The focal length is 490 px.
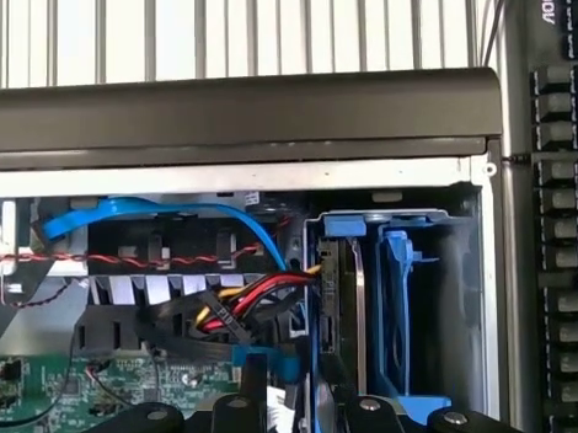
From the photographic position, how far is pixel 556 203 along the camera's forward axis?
0.328m

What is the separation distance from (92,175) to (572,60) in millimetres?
328

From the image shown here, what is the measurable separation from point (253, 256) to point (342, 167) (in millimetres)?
86

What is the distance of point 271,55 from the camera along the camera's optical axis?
38.2 centimetres

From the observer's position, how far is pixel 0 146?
0.193 meters

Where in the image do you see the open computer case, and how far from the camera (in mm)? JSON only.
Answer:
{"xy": [182, 124], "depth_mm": 193}

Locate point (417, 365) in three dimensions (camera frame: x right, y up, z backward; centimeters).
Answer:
(6.2, -7.3, -23.7)

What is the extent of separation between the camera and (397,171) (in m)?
0.191

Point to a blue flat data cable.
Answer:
(118,207)

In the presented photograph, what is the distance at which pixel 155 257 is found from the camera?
250mm

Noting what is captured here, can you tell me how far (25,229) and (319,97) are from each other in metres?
0.142

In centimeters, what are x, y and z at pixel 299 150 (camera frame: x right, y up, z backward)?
(0.4, 2.6, -19.2)

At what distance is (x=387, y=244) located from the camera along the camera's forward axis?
0.230 m

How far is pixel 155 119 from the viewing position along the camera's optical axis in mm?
193

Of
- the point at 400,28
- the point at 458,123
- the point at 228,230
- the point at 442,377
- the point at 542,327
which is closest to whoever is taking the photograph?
the point at 458,123

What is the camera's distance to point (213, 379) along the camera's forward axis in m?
0.335

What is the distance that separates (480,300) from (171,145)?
13.8 centimetres

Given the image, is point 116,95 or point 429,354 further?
point 429,354

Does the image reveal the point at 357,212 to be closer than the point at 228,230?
Yes
